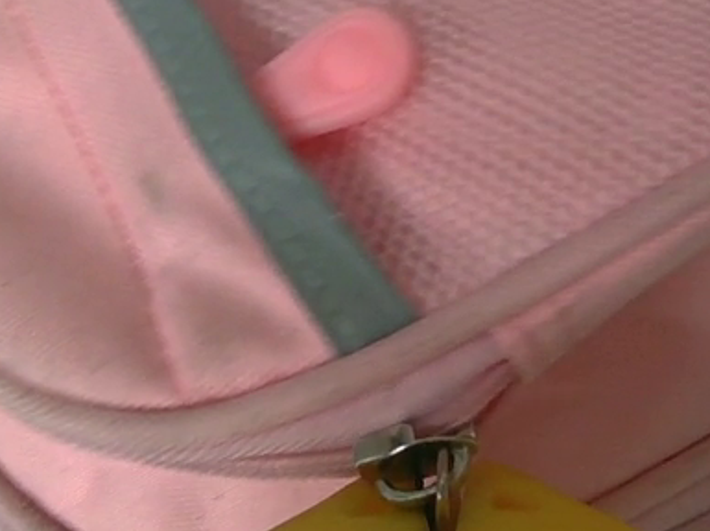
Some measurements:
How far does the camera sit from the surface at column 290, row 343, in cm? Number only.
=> 9.1
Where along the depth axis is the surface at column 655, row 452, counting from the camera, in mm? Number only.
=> 102
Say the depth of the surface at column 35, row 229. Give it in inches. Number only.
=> 4.5
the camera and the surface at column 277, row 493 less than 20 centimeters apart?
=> yes
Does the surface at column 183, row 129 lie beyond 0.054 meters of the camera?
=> yes
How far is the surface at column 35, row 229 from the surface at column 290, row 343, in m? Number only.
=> 0.049
